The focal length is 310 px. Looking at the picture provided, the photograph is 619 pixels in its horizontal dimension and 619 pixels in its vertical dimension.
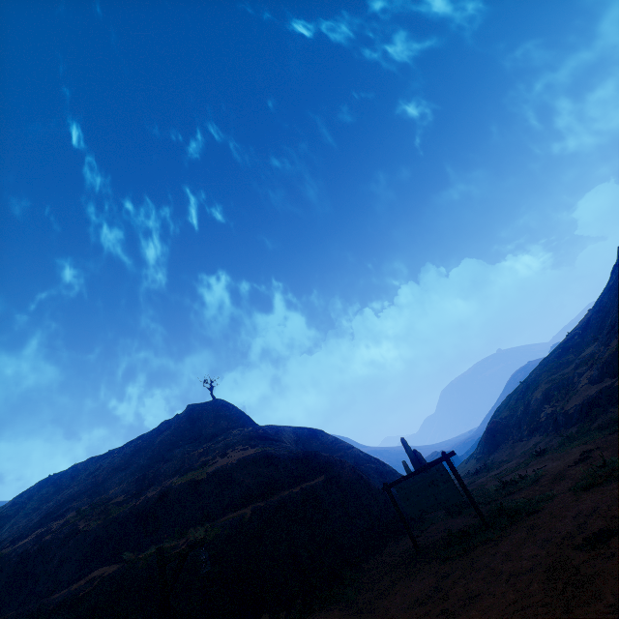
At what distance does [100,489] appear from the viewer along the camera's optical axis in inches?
1160

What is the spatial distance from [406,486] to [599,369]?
2150cm

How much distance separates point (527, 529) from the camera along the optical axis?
7609 millimetres

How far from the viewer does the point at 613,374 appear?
2114 cm

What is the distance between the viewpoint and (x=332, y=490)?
15586mm

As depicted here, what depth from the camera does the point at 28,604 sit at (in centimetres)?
1470

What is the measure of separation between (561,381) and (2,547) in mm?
48857

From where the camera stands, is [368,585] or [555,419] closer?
[368,585]

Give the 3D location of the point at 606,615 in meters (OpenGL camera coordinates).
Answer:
(3.35, -3.45, -3.49)

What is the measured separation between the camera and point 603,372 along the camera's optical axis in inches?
878

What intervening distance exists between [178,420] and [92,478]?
35.5ft

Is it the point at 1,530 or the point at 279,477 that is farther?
the point at 1,530

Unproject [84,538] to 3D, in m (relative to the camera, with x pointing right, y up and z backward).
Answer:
(-11.94, -12.15, -16.44)

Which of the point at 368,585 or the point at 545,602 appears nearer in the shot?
the point at 545,602

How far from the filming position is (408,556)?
10.5 meters

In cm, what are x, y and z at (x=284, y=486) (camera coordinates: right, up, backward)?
(-131, -943, -1645)

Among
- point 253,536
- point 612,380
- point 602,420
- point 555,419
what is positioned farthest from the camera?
point 555,419

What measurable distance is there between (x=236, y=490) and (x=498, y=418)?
130 ft

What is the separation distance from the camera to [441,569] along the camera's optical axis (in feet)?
25.7

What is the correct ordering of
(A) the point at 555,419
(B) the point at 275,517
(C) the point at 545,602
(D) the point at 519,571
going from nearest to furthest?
(C) the point at 545,602, (D) the point at 519,571, (B) the point at 275,517, (A) the point at 555,419

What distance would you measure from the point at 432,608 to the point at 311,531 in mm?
7781

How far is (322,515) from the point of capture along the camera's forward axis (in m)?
13.8

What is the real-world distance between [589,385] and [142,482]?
35734 mm
